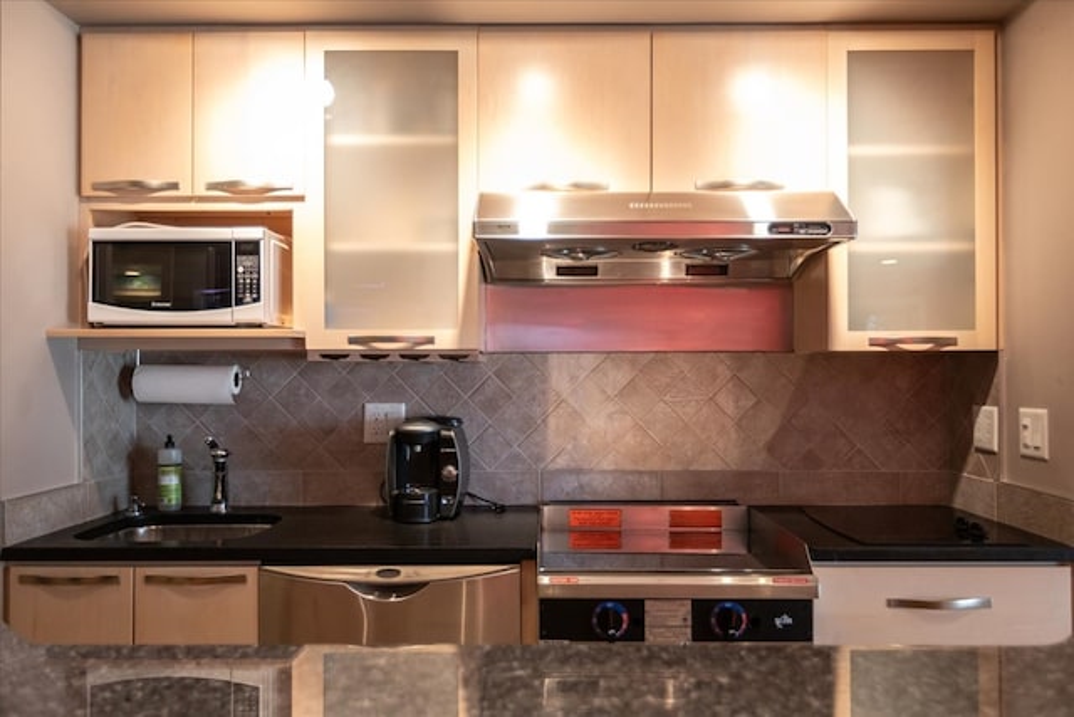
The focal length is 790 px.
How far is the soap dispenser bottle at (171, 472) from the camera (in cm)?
246.9
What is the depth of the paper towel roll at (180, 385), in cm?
244.9
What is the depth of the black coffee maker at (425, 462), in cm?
231.4
